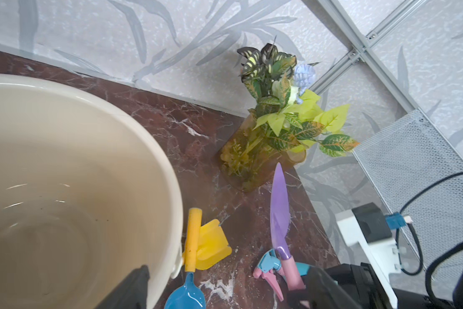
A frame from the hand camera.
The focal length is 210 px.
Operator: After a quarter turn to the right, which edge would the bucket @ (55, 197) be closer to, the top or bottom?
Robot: top
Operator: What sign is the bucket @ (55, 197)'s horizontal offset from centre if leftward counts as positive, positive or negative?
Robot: positive
